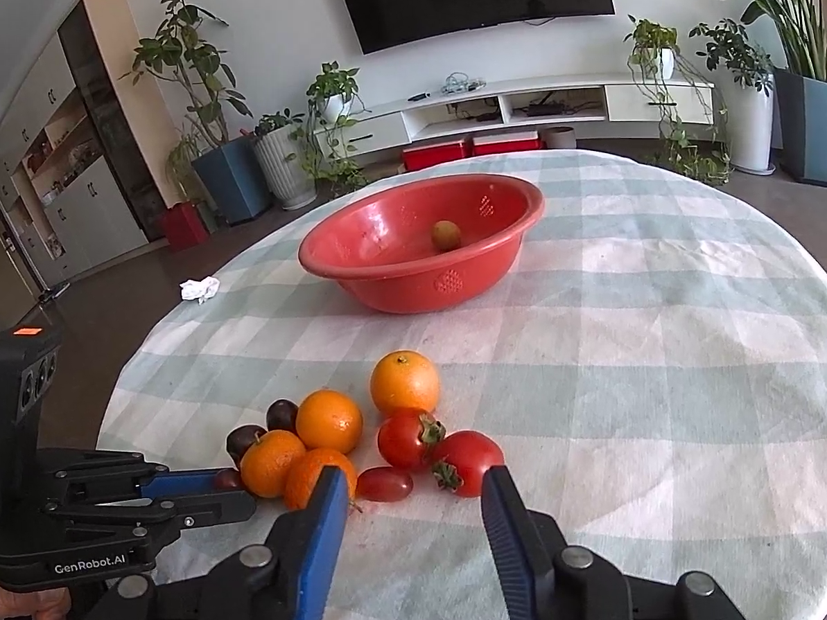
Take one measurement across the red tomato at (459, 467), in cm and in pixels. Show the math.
True span ≈ 2.9 cm
Opposite edges: (445, 487), (484, 435)
Span in pixels = √((484 − 445)² + (487 − 435)²) = 65 px
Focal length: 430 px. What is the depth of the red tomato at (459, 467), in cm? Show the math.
Distance from the camera = focal length × true span ÷ span in pixels = 430 × 2.9 ÷ 65 = 19.2 cm
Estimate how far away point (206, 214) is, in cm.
260.8
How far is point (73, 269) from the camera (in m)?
3.585
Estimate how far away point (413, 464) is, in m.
0.198
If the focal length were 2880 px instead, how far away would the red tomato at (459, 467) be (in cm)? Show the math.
Distance from the camera = focal length × true span ÷ span in pixels = 2880 × 2.9 ÷ 65 = 128.5 cm
